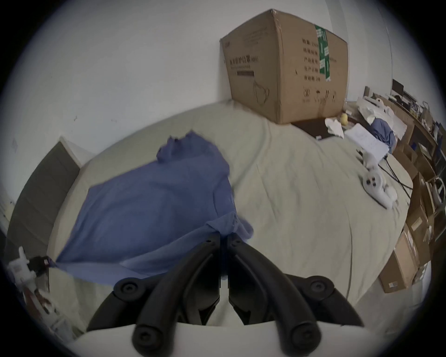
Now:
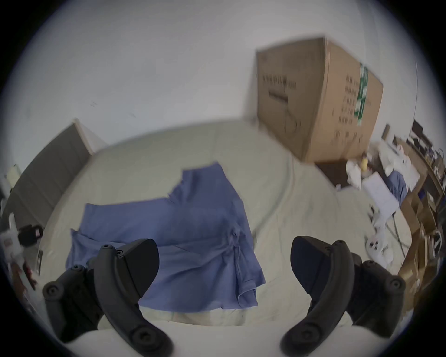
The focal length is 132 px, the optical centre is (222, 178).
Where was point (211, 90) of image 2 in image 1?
[184, 81]
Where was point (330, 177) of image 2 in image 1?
[309, 131]
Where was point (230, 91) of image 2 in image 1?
[201, 79]
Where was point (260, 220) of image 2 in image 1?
[241, 172]
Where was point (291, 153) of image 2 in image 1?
[266, 119]
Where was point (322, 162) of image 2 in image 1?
[298, 121]
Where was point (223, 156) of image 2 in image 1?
[201, 132]
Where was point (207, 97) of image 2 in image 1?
[181, 89]
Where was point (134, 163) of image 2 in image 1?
[121, 159]
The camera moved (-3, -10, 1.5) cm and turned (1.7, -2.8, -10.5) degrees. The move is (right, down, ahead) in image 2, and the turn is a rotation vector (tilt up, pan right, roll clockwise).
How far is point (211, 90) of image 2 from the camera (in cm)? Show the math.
In image 1: (184, 81)
Lens distortion: too large to triangulate
Depth by eye ≈ 75.4 cm
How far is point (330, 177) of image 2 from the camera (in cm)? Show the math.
In image 1: (309, 131)
Lens distortion: too large to triangulate
Depth by eye ≈ 41.0 cm
